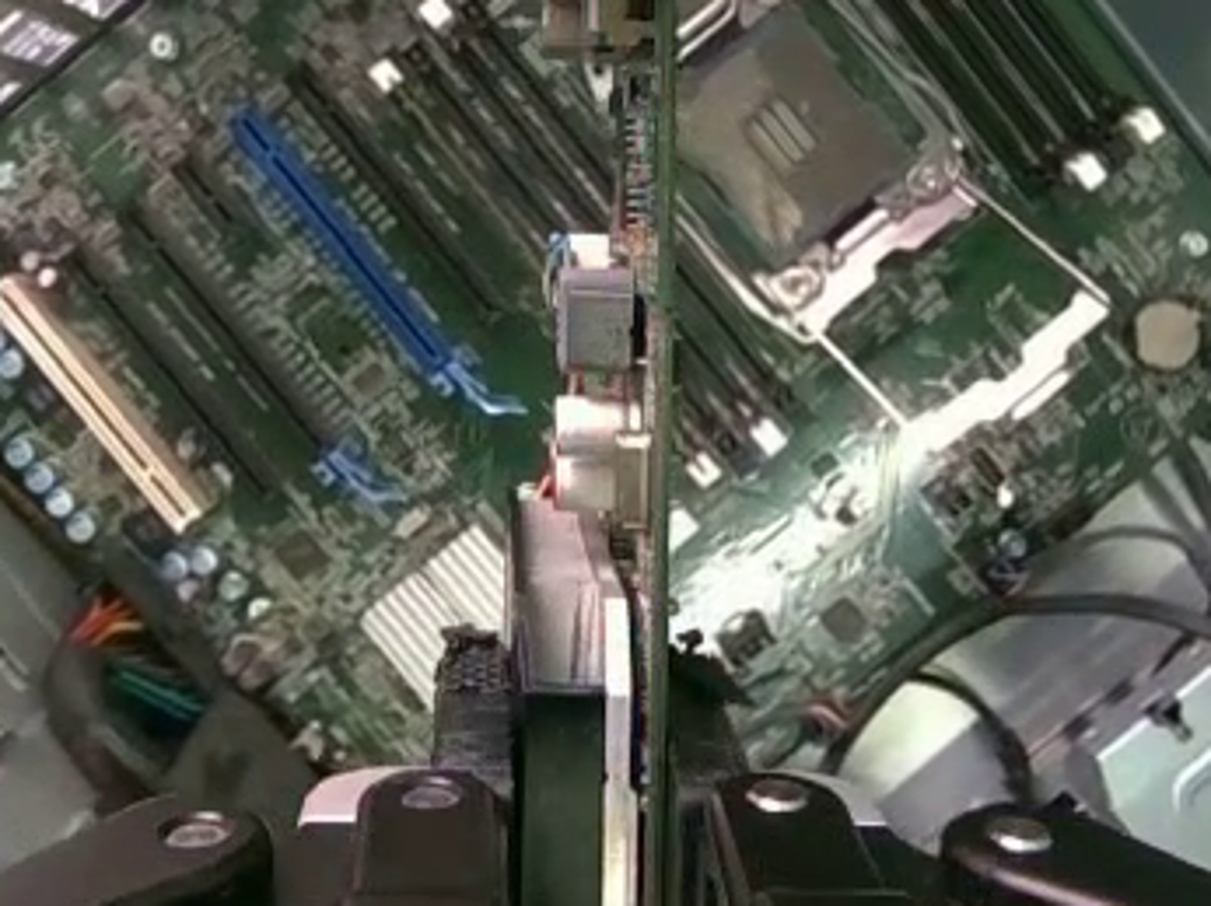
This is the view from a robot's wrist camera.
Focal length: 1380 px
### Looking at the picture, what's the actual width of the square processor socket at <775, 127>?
5.9 centimeters

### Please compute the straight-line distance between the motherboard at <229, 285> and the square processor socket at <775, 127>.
16.1 centimeters

